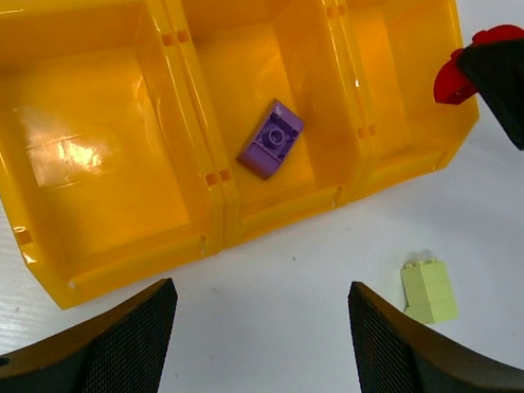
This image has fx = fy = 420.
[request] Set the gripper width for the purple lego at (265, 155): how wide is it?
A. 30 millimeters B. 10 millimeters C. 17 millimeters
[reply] A. 30 millimeters
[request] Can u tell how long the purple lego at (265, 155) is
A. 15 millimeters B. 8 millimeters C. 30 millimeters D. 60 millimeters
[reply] D. 60 millimeters
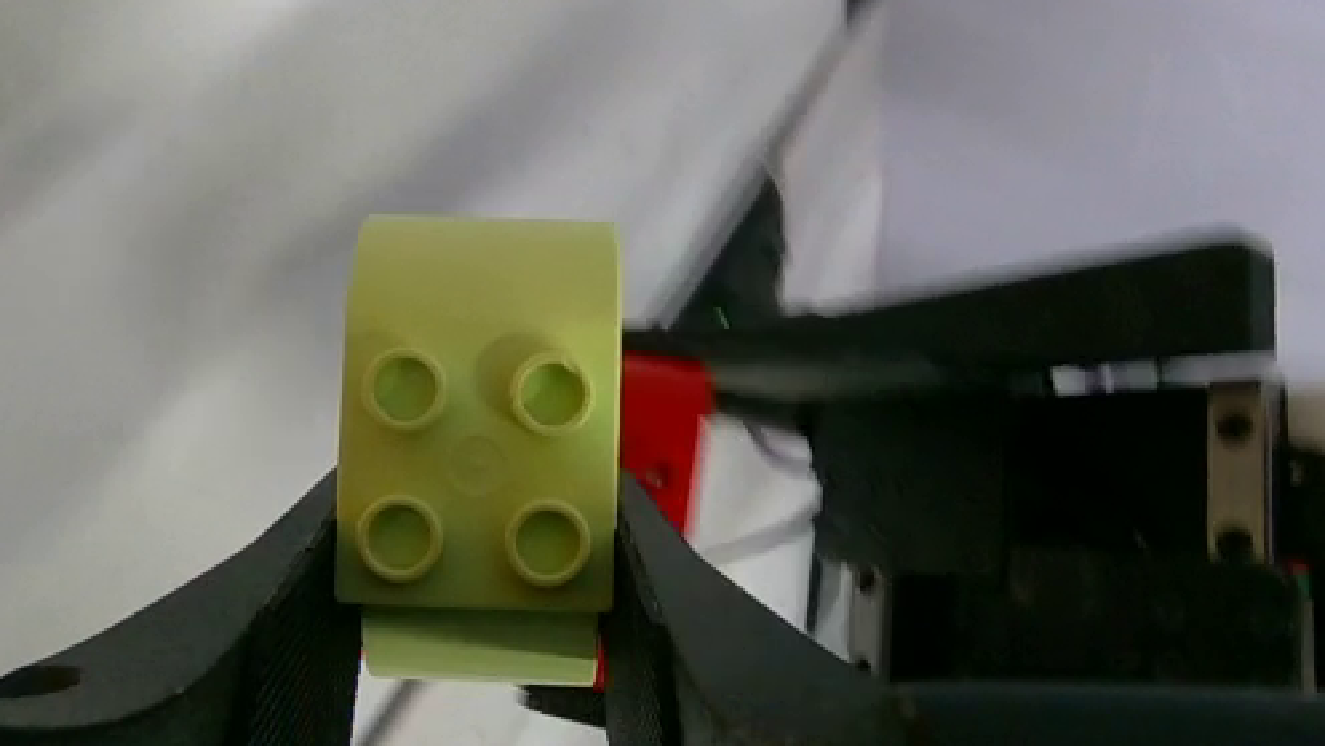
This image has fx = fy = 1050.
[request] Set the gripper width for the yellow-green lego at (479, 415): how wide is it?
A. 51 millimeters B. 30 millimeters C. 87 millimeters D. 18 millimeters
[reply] B. 30 millimeters
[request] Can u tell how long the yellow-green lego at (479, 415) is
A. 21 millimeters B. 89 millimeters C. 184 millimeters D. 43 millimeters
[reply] D. 43 millimeters
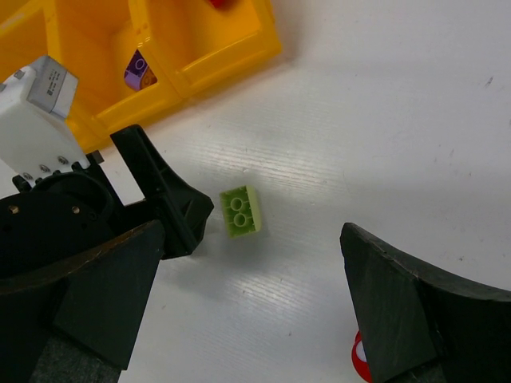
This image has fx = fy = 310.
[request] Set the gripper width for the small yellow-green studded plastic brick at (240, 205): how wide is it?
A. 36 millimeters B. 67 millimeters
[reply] A. 36 millimeters
